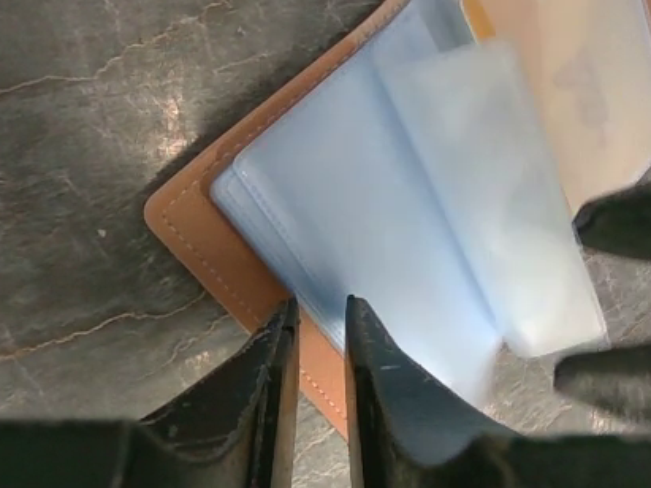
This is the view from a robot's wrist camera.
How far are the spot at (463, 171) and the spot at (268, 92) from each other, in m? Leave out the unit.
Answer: 0.056
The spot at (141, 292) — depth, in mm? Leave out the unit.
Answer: 135
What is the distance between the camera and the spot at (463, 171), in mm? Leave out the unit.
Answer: 161
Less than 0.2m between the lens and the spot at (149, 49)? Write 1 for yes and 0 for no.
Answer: 1
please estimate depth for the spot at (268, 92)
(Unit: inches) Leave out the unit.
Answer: 5.4
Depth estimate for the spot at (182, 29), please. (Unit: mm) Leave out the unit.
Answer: 123
